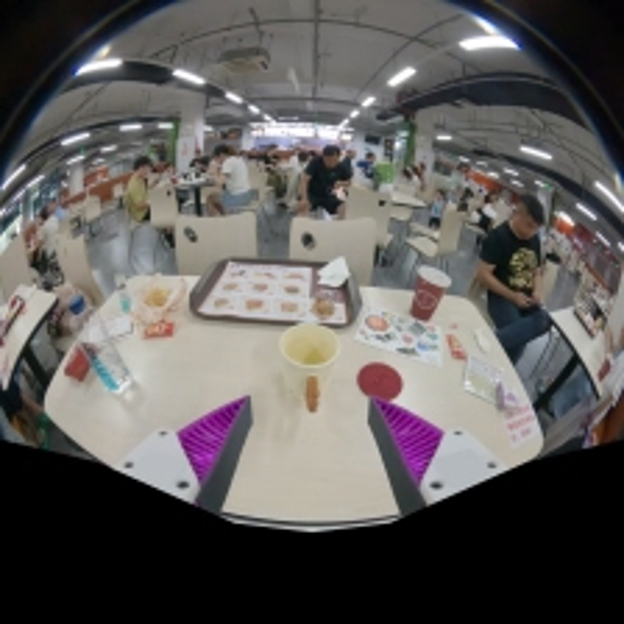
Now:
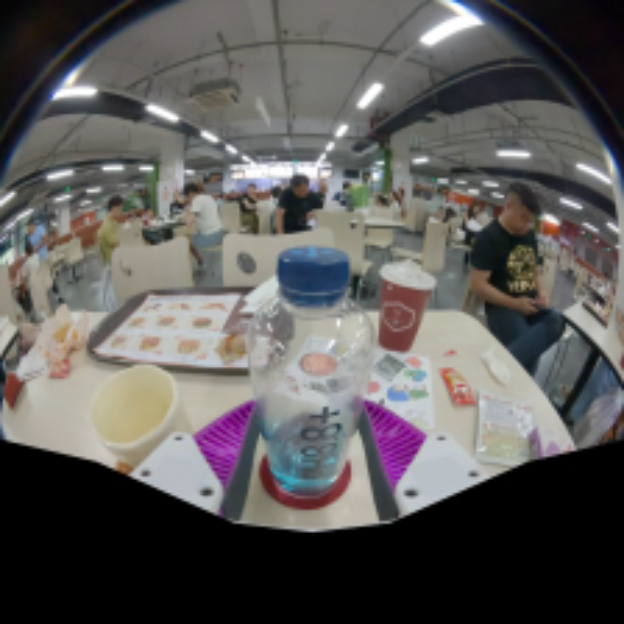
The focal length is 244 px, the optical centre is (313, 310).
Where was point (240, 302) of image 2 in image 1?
[315, 274]
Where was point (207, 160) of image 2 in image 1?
[227, 117]
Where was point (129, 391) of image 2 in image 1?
[294, 338]
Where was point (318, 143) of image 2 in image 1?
[343, 109]
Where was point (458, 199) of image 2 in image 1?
[477, 178]
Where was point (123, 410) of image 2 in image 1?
[288, 351]
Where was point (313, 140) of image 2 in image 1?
[337, 106]
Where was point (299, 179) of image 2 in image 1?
[332, 150]
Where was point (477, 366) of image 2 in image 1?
[470, 337]
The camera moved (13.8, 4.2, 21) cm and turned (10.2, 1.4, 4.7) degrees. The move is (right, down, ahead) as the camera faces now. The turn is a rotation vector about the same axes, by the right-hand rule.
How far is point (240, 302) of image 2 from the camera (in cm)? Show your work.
Match in image 1: (315, 274)
Lens distortion: small
With the camera's turn undone = (315, 274) rotated by (-10.2, -1.4, -4.7) degrees = (308, 318)
Shift in x = 308 − 240 = 68 px
Pixels from centre = 308 − 313 = -5 px
Depth = (focal length × move right − pixels from centre × move ahead) / shift = (244 × 13.8 − (-5) × 21) / 68 = (3367.2 − (-105)) / 68 = 3472.2 / 68 = 51.1 cm
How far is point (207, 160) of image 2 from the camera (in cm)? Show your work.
Match in image 1: (227, 117)
Lens distortion: too large to triangulate
Depth by eye ≈ 601.4 cm
